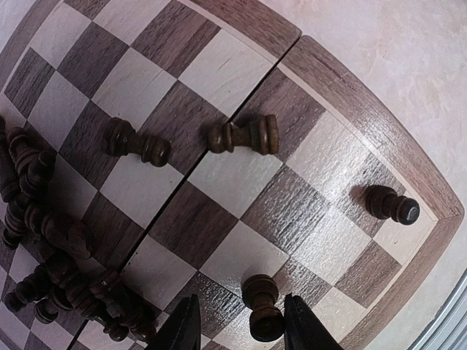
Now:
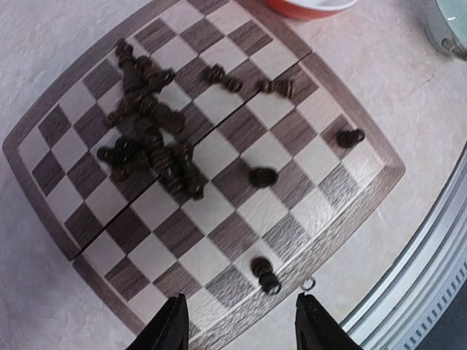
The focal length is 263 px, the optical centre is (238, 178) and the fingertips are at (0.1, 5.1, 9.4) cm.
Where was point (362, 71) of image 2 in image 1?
[390, 49]
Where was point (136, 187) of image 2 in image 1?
[75, 320]
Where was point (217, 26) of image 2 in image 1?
[113, 31]
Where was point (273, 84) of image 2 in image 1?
[231, 133]
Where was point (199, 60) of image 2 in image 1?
[93, 110]
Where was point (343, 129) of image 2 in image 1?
[374, 181]
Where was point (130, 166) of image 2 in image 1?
[52, 308]
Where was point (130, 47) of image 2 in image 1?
[1, 118]
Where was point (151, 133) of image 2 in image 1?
[56, 266]
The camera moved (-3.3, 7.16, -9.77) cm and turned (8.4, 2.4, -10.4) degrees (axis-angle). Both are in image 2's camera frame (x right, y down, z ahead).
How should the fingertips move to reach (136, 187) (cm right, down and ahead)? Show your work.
In image 1: (75, 320)
Lens distortion: too large to triangulate
Depth by eye ≈ 19.7 cm
Right of the camera ≈ -8.0 cm
Down from the camera ≈ 0.7 cm
From the fingertips = (right, down, depth) - fingertips = (-8.0, 0.7, 19.7) - (0.1, 5.1, 9.4) = (-8.1, -4.4, 10.3) cm
Between the fingers? no
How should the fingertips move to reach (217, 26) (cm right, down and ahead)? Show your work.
In image 1: (113, 31)
Lens distortion: too large to triangulate
Depth by eye ≈ 20.7 cm
Right of the camera ≈ -1.8 cm
Down from the camera ≈ -13.6 cm
From the fingertips = (right, down, depth) - fingertips = (-1.8, -13.6, 20.7) - (0.1, 5.1, 9.4) = (-1.9, -18.7, 11.3) cm
Between the fingers? no
